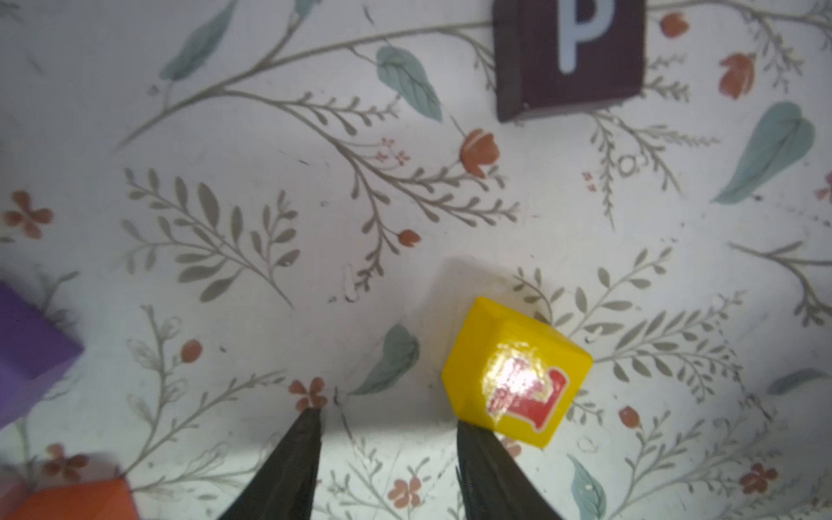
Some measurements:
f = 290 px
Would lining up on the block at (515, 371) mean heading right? Yes.
